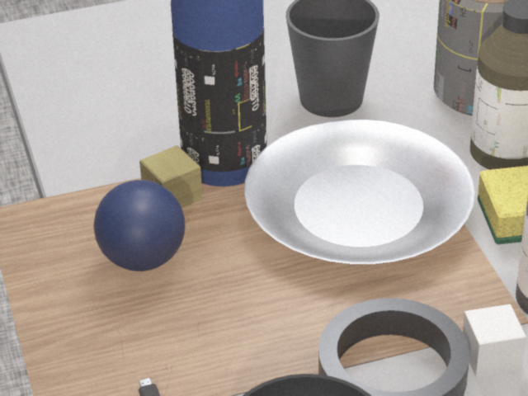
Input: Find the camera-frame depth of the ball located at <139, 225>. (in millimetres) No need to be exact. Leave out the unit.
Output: 1004
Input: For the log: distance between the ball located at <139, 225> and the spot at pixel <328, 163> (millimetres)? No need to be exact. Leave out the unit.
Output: 197
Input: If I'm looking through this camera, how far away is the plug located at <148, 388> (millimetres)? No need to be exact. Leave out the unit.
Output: 950
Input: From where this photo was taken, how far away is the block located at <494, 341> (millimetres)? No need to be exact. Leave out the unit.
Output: 942
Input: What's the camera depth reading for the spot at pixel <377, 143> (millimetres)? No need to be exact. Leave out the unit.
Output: 1143
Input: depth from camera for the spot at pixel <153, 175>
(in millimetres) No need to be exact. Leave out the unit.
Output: 1085
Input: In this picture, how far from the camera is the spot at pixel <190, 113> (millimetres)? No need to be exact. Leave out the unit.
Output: 1089
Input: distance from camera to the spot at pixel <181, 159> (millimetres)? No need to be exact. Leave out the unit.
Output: 1096
